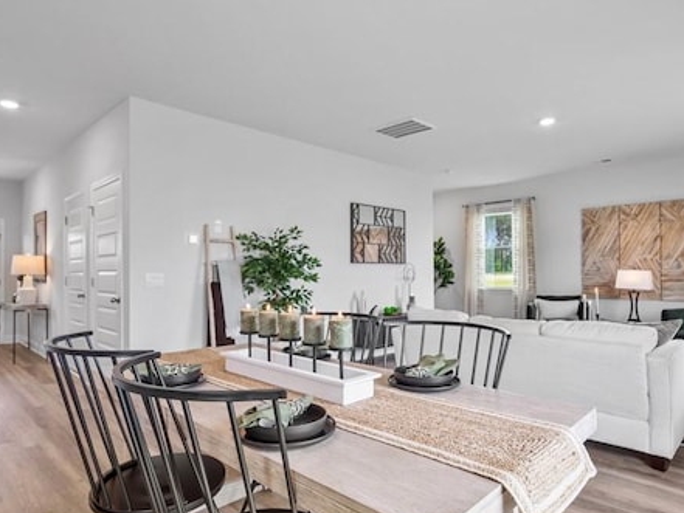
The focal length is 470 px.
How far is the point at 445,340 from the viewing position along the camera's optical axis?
3.33 meters

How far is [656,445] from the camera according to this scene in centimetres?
260

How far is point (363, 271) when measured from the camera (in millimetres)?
6152

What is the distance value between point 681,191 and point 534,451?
6.66m

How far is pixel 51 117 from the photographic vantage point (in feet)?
14.9

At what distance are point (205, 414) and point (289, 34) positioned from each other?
8.18 feet

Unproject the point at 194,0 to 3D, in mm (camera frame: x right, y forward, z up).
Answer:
(-812, 2637, 1407)

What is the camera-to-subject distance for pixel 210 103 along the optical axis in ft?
13.8

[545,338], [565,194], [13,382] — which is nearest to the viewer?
[545,338]

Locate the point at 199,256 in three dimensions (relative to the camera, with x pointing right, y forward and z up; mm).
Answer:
(-1353, 4475, -4)

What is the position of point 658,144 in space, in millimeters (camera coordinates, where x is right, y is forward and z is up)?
(3739, 5660, 1314)

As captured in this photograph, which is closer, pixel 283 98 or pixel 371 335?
pixel 371 335

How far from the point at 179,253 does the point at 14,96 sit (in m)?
1.87

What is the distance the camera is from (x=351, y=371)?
162 centimetres

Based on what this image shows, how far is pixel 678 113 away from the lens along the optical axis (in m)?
4.54

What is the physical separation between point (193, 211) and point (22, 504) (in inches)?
107

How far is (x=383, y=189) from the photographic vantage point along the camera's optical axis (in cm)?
654

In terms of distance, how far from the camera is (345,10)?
8.98 ft

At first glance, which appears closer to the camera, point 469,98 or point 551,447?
point 551,447

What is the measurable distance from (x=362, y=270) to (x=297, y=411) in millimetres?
4956

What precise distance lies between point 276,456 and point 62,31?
308 cm

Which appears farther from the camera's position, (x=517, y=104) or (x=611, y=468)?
(x=517, y=104)

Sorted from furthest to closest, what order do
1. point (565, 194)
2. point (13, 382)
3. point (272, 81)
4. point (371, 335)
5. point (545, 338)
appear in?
point (565, 194)
point (13, 382)
point (272, 81)
point (545, 338)
point (371, 335)
